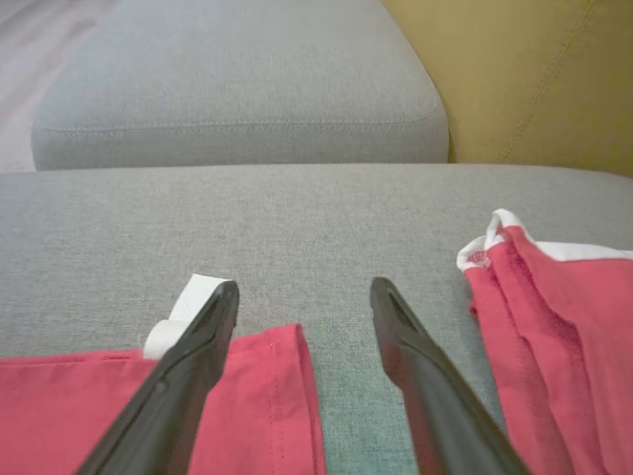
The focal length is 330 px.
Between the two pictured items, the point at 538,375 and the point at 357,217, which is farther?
the point at 357,217

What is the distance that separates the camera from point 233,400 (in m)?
0.14

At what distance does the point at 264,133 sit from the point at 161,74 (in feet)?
0.50

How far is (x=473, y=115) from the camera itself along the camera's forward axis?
1.451 ft

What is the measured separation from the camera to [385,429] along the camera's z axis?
0.473 ft

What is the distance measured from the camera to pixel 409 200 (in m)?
0.27

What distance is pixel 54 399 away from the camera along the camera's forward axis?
133 millimetres

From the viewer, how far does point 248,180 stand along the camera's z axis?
279 mm

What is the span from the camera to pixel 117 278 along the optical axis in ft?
0.62

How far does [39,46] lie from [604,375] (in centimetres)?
191.4

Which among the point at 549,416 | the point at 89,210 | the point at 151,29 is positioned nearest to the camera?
the point at 549,416

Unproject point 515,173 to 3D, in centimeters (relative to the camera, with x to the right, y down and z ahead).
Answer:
(18.7, -6.0, 32.0)

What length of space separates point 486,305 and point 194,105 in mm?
374

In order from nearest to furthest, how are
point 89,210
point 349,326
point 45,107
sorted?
point 349,326 → point 89,210 → point 45,107

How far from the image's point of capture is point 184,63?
0.42 m

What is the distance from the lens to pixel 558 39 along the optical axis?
331 millimetres

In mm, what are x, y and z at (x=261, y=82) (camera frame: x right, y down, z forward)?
(-68, -190, 411)

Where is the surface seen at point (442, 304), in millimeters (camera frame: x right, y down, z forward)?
(73, 39, 192)

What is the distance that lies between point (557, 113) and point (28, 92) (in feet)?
4.80

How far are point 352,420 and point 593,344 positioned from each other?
10.2 cm

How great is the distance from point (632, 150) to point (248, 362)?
1.561 ft

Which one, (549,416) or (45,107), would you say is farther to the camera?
(45,107)
